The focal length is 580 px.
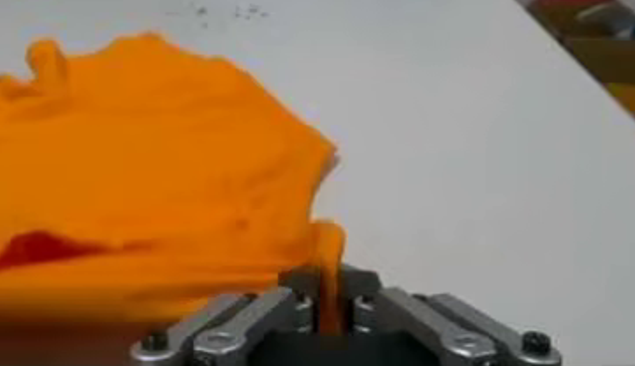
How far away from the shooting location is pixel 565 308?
267 mm

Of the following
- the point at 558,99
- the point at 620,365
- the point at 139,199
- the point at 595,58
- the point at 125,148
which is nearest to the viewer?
the point at 620,365

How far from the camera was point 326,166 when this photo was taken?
0.359 metres

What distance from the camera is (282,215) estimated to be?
30.6 centimetres

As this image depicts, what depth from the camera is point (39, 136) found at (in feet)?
1.240

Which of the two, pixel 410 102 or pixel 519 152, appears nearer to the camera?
pixel 519 152

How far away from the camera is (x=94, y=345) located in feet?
0.815

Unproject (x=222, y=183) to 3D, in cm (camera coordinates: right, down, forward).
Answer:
(-5.6, 0.0, 33.4)

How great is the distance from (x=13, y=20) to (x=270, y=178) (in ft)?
1.398

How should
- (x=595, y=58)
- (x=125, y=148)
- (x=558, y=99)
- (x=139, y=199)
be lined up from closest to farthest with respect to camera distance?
(x=139, y=199)
(x=125, y=148)
(x=558, y=99)
(x=595, y=58)

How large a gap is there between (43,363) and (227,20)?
1.347 feet

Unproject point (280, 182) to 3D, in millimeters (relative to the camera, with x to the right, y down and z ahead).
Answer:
(-22, -1, 336)

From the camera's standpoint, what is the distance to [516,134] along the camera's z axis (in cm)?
39.0

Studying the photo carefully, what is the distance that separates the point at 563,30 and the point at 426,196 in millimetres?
1834

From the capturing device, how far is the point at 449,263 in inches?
11.50

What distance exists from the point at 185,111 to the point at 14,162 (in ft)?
0.377

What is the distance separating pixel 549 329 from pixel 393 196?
113 millimetres

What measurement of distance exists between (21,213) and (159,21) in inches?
12.70

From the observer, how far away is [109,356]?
250mm

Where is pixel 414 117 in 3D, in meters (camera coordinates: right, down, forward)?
(0.068, -0.047, 0.410)

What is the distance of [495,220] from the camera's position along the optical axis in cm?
31.7

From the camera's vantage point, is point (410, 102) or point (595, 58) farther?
point (595, 58)

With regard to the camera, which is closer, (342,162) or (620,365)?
(620,365)
